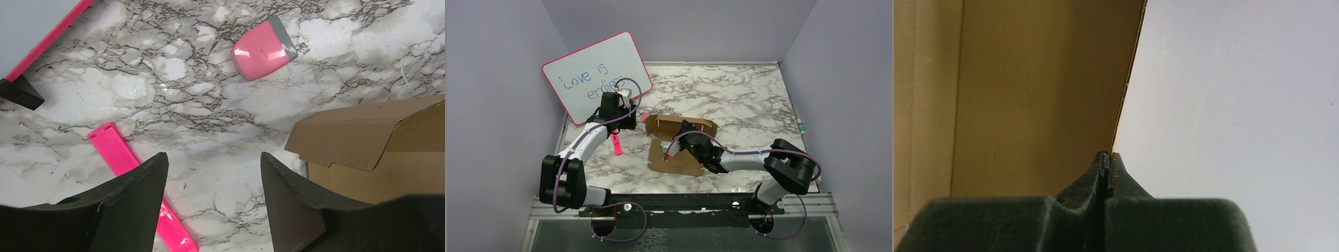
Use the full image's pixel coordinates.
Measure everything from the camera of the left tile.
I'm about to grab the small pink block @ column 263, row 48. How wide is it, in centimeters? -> 5.4cm
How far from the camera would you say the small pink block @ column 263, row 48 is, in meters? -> 0.202m
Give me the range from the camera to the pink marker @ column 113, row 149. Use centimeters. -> 21.3cm
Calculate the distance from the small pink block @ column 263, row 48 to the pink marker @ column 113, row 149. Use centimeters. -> 16.6cm
